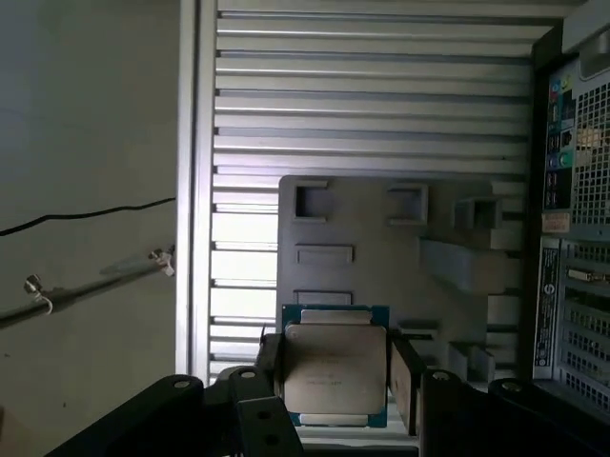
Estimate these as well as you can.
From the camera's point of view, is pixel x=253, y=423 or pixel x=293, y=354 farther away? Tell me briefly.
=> Pixel x=293, y=354, I'd say.
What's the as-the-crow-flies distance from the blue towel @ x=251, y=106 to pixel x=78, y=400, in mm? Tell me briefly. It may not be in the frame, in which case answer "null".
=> null
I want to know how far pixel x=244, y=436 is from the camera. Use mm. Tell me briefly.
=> It's about 83 mm away.
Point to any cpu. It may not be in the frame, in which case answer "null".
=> x=335, y=369
